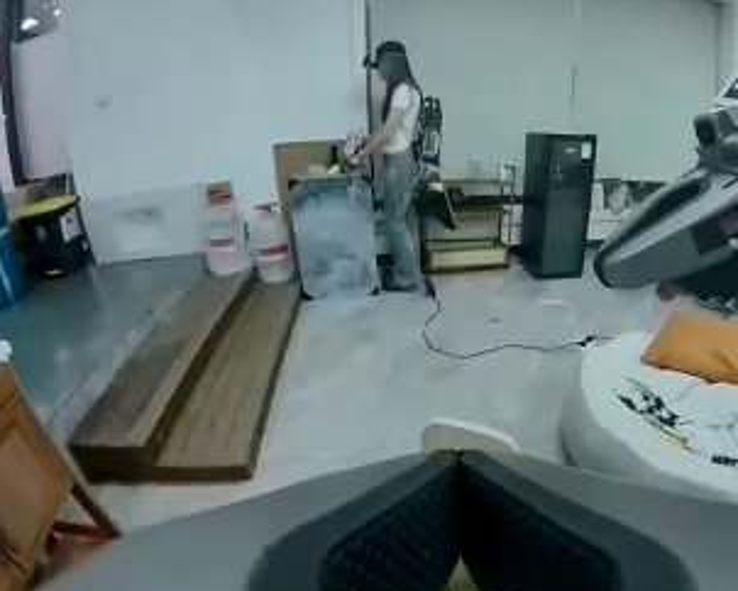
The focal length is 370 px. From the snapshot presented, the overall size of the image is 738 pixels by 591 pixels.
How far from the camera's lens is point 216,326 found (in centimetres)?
194.1

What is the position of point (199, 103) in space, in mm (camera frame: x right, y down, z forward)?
(-1274, -1343, 2456)

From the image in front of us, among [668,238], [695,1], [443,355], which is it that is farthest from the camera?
[695,1]

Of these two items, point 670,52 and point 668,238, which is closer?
point 668,238

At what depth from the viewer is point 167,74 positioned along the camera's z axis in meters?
2.353

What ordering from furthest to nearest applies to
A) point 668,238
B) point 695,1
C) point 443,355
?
point 695,1, point 443,355, point 668,238

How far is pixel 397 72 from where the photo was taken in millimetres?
2008

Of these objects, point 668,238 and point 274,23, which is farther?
point 274,23

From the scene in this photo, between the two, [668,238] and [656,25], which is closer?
[668,238]

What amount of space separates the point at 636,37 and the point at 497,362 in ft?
10.667

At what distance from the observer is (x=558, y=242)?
239.3cm

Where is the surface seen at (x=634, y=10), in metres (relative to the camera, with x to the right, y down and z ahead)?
(2.245, -2.604, 2.197)

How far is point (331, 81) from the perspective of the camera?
2431mm

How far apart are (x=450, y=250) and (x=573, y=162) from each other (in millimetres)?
1122

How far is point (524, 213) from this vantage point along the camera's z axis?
8.930 feet

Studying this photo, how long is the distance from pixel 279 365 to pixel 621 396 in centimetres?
151.1

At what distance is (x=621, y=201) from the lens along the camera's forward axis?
9.028 ft

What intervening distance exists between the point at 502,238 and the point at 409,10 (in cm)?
195.8

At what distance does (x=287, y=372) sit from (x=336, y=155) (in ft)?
5.196

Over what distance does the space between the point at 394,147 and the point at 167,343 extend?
159.4cm

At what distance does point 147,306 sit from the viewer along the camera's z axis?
199.3 cm

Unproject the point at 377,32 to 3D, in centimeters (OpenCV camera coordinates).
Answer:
(-1.8, -194.7, 239.8)

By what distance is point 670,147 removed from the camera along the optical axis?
2.695 metres
